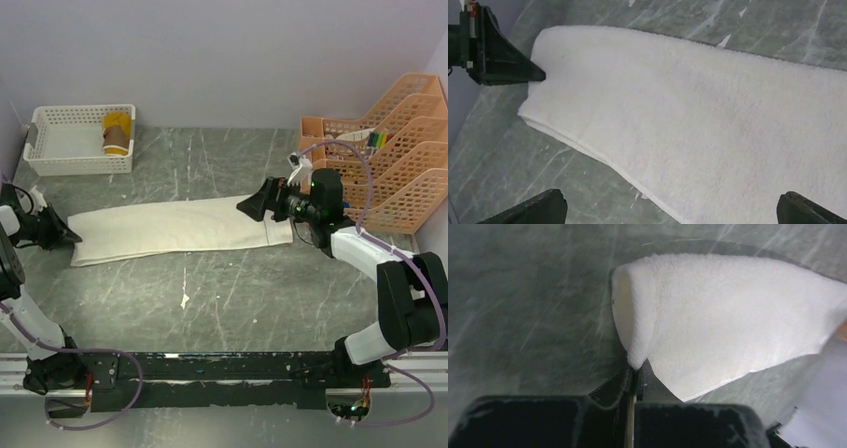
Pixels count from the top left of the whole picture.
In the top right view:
Question: How much lateral travel brings the tool tip in line with the cream towel at pixel (726, 113)?
Options: 4cm left | 4cm right
Answer: 4cm right

Question: How far must the end effector move forward until its tips are level with the cream towel at pixel (726, 113)?
Options: 15cm | 30cm | 8cm | 60cm
Answer: 15cm

